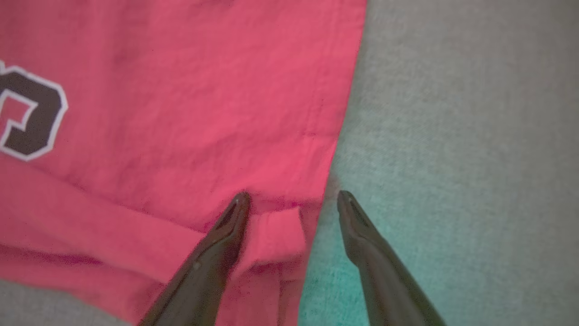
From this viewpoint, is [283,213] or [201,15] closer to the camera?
[283,213]

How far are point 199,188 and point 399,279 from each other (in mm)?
89

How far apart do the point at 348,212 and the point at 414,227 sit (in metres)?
0.04

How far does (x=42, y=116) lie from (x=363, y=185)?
166mm

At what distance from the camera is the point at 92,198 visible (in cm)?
9.9

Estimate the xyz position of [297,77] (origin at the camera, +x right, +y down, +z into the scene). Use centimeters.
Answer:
(0.4, -5.0, 10.8)

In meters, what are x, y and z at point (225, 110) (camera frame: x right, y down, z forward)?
(-0.031, -0.034, 0.108)

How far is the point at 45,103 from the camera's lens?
10.8 cm

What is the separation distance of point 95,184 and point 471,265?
0.609 feet

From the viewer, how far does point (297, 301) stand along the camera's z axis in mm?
105

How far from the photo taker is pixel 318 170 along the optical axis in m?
0.10

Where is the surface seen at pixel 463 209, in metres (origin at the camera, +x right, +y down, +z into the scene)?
(0.087, 0.015, 0.110)

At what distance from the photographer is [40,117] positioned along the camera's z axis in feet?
0.35

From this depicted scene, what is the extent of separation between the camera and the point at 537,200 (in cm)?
11.1

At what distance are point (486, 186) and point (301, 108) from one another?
10.2cm

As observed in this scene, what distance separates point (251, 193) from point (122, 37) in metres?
0.10

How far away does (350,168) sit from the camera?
0.11 metres

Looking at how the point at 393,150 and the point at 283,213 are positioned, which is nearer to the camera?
the point at 283,213

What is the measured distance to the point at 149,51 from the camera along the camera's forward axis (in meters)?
0.11

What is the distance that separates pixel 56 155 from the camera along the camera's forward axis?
105mm
